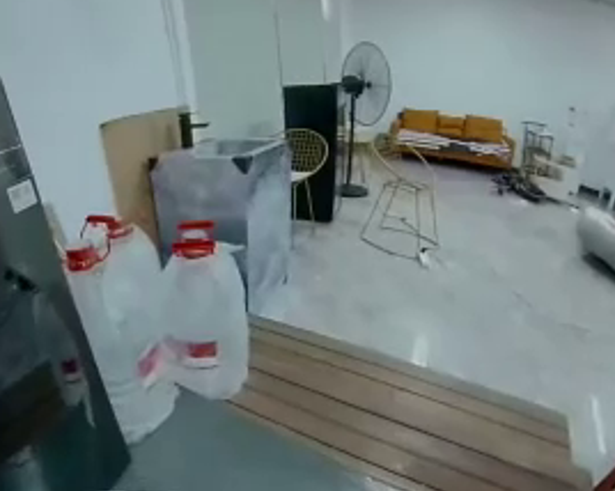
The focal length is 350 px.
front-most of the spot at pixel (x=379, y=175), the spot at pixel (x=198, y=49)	The spot at pixel (x=198, y=49)
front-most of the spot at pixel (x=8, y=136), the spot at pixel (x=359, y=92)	The spot at pixel (x=8, y=136)
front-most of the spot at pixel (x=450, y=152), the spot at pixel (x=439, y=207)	The spot at pixel (x=439, y=207)
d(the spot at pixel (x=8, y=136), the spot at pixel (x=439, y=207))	3.67 m
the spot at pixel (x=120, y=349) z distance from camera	0.59 m
